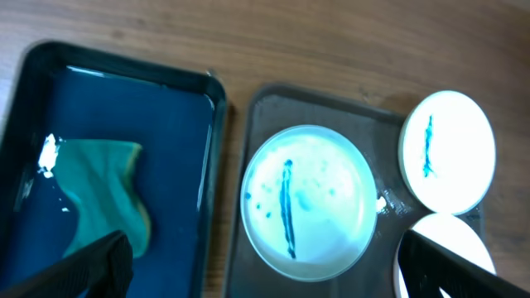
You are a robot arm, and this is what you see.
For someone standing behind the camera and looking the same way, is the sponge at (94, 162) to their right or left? left
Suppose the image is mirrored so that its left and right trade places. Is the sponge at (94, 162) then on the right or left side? right
